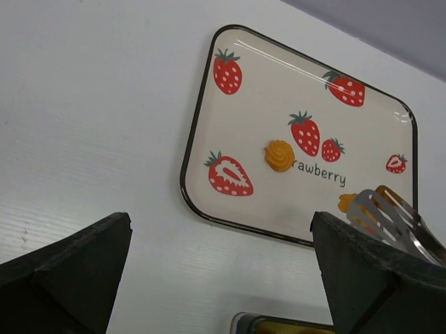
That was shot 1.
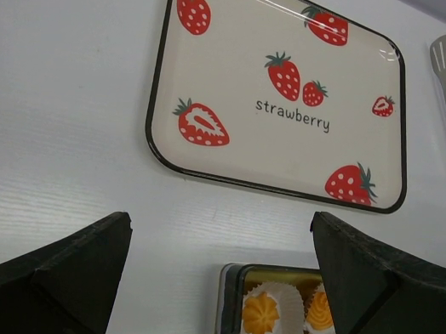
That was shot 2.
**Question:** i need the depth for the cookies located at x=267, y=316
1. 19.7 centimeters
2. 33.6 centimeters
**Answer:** 2

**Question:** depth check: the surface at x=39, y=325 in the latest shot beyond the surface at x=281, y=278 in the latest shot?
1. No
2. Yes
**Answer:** 1

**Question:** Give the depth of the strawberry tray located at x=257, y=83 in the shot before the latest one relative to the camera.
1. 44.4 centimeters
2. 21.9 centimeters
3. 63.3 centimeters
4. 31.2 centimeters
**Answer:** 1

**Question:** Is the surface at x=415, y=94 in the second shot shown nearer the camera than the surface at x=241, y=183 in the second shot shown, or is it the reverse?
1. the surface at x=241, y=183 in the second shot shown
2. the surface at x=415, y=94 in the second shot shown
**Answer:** 1

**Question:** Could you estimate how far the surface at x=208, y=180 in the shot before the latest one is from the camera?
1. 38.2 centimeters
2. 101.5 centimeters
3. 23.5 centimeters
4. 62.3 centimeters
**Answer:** 1

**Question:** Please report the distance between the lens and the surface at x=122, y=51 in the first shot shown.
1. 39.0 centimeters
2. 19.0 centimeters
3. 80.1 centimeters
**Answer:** 1

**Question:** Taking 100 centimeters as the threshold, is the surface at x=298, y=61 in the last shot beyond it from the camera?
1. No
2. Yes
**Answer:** 1

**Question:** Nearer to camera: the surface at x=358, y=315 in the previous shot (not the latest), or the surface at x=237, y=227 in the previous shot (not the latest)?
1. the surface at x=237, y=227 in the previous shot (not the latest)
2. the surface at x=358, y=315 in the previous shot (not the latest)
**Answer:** 2

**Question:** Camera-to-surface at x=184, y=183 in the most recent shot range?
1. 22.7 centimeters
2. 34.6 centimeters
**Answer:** 2

